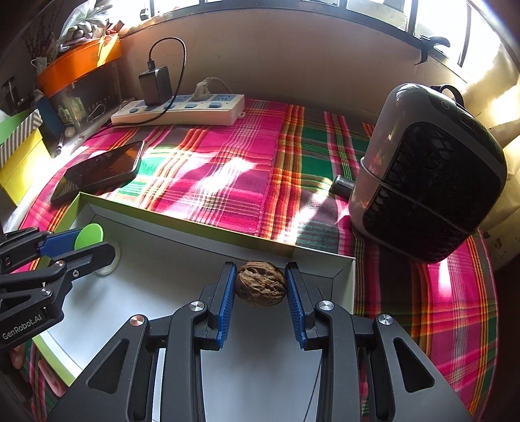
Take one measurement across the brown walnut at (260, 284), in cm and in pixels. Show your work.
Physical span ~ 2.5 cm
Endpoints: (259, 306), (262, 261)
Span in pixels = sqrt((262 - 259)**2 + (306 - 261)**2) = 45 px
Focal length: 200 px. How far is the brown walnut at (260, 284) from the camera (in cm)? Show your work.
Distance from the camera = focal length * physical span / span in pixels = 200 * 2.5 / 45 = 11.1 cm
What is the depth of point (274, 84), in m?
0.337
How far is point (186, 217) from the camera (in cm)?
16.7
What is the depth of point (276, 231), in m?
0.162
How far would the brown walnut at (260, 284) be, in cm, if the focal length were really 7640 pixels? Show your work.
Distance from the camera = focal length * physical span / span in pixels = 7640 * 2.5 / 45 = 424.4 cm
